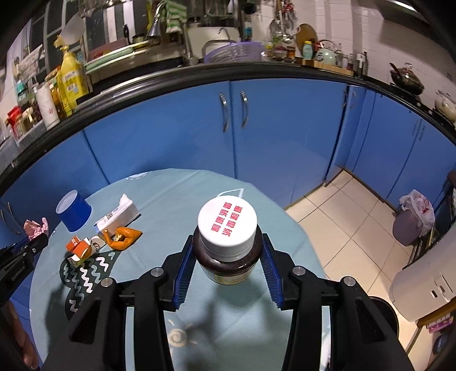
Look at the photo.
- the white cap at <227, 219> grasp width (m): 0.028
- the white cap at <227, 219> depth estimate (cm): 8.3
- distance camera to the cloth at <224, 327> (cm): 15.2
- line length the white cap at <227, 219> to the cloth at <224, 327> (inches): 6.0
